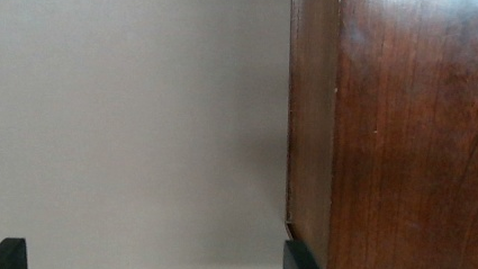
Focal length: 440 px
Question: how much further does the gripper need to advance to be level with the box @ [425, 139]
A rough figure will do.
Answer: 0.23 m

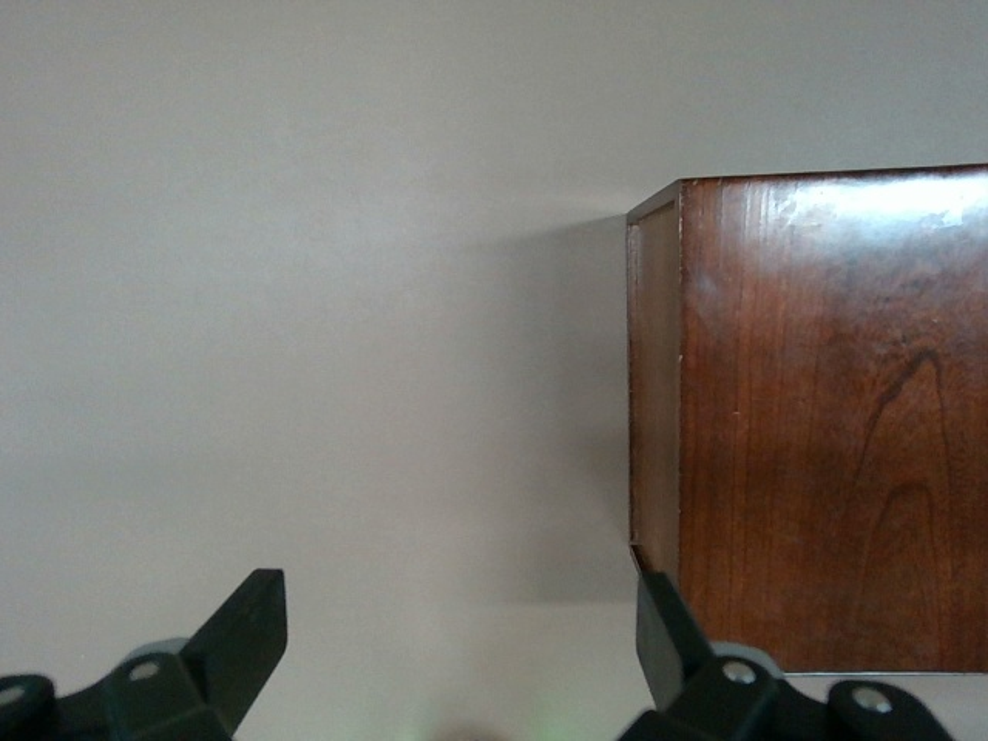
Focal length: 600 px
Question: how much further does the gripper need to advance to be level with the box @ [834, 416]
A rough figure will do.
Answer: 0.23 m

